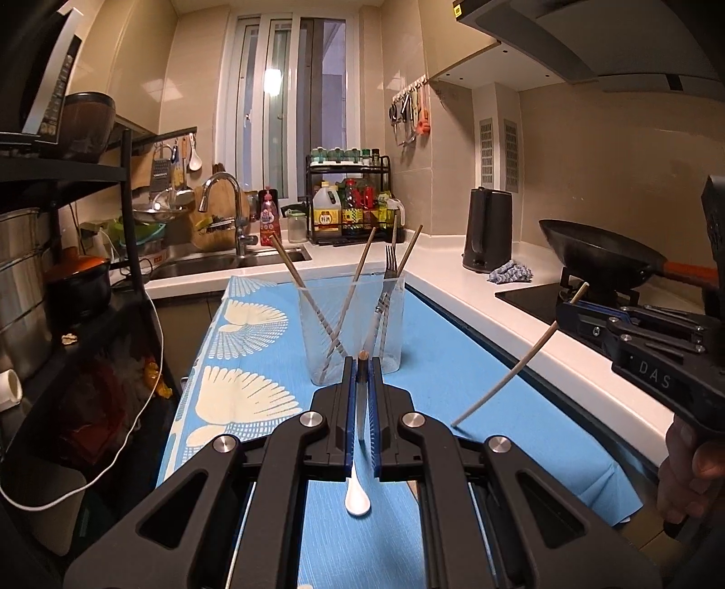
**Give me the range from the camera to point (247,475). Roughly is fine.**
Approx. 0.06 meters

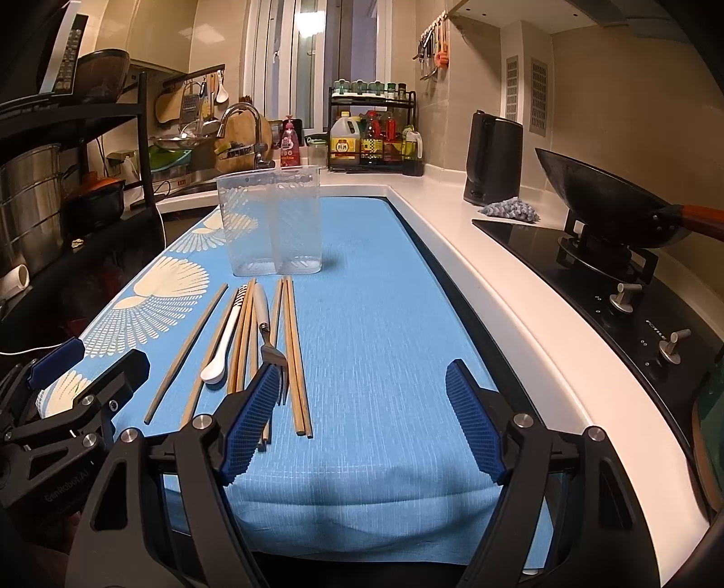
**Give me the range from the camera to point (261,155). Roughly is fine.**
Approx. 1.10 meters

